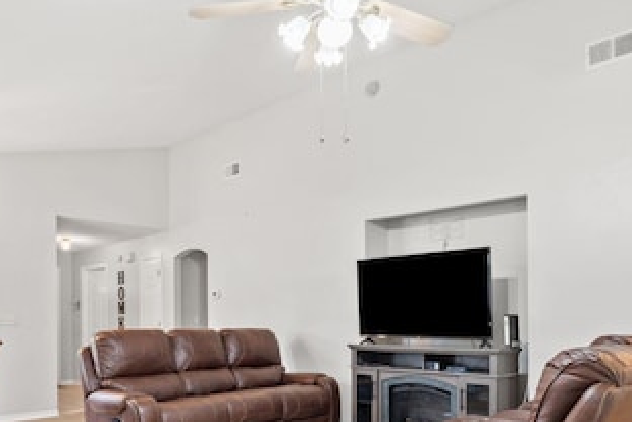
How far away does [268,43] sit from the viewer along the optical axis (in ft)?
16.5

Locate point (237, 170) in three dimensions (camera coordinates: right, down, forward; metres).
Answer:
(-0.94, -0.44, 6.89)

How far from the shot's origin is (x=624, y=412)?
2.10m

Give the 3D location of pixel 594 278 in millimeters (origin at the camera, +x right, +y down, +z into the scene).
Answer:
(1929, 495, 4183)

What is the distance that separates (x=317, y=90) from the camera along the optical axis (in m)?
6.14

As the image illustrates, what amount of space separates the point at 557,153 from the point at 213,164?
4.07 metres

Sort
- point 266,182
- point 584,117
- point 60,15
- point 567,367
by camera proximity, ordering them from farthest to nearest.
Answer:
1. point 266,182
2. point 584,117
3. point 60,15
4. point 567,367

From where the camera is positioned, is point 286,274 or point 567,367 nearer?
point 567,367

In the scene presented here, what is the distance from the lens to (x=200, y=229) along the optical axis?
7.30 meters

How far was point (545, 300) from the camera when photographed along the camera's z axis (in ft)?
14.4

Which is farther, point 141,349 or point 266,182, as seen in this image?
point 266,182

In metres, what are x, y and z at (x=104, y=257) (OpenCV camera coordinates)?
(-3.39, 0.77, 9.04)

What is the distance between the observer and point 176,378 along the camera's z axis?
4627 millimetres

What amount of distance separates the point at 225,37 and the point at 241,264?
2766 millimetres

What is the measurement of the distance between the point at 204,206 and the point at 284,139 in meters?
1.53

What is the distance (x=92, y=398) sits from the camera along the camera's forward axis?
4144mm

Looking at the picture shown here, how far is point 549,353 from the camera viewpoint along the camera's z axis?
4295mm

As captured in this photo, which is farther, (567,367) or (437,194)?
(437,194)

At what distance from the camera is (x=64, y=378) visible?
30.9 ft

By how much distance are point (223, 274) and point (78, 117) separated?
7.75ft

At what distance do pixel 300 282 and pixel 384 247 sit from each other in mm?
969

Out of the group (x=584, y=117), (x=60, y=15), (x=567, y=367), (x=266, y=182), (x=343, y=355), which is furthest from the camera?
(x=266, y=182)

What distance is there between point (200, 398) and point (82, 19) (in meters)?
2.78
